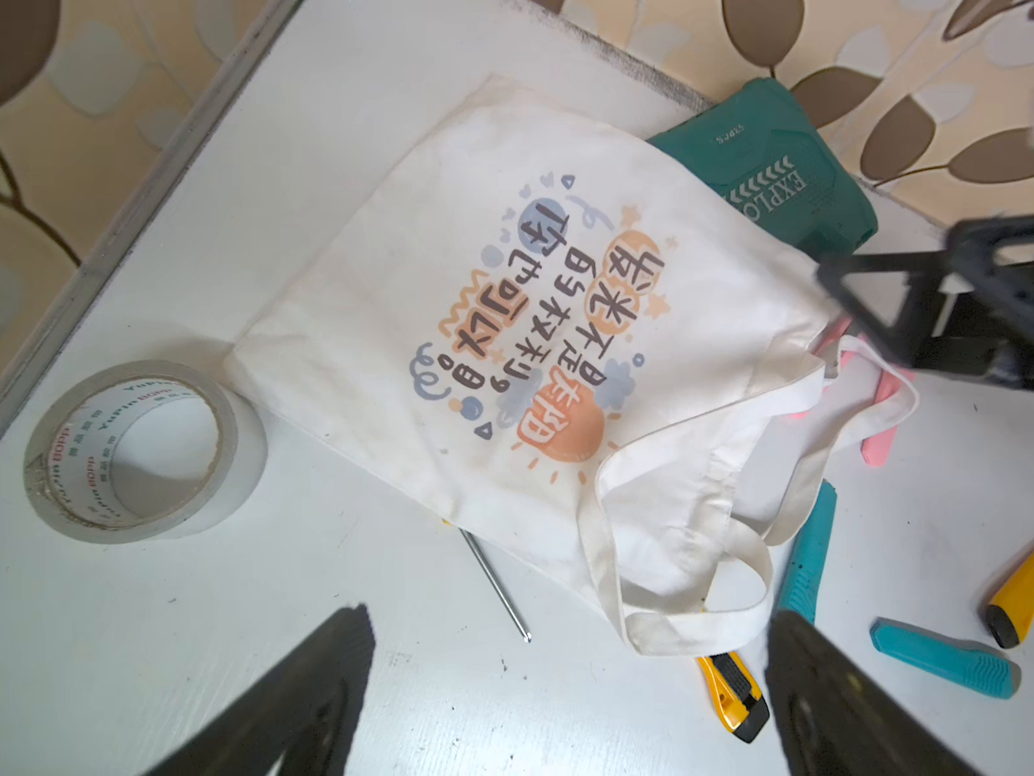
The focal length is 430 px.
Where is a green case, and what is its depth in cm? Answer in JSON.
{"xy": [753, 147], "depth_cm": 41.4}
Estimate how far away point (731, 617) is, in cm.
29.1
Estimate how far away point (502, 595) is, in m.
0.311
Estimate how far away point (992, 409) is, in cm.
48.9
